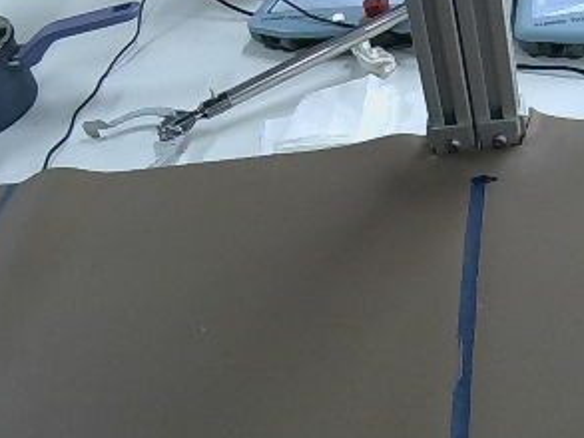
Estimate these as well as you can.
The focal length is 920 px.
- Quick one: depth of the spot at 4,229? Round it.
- 75 cm
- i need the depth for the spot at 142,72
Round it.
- 114 cm
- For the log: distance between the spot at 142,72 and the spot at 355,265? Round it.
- 62 cm
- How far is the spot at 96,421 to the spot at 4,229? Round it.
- 25 cm
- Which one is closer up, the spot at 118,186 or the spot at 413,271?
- The spot at 413,271
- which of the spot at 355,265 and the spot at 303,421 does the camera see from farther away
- The spot at 355,265
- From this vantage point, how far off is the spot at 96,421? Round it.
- 55 cm
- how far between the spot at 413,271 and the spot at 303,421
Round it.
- 13 cm
